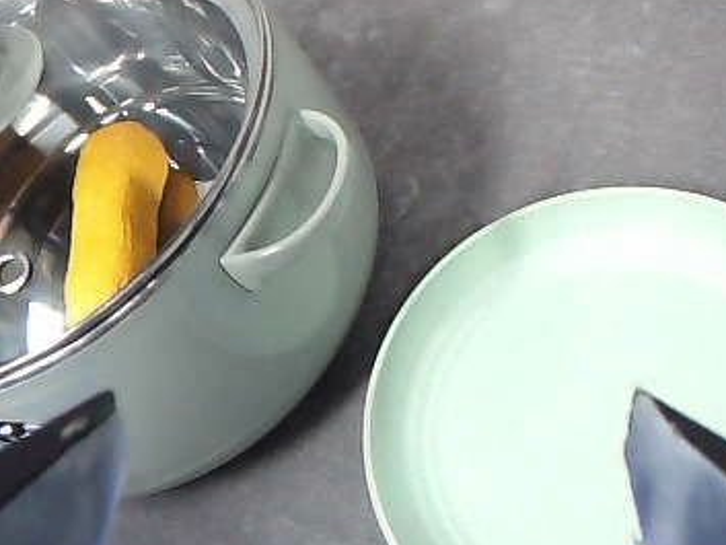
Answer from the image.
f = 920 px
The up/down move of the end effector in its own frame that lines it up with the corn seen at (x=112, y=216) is 7cm down.
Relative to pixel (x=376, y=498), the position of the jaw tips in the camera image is higher.
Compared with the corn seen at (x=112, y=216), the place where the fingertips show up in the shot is lower.
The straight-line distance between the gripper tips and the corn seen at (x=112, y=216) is 32cm.
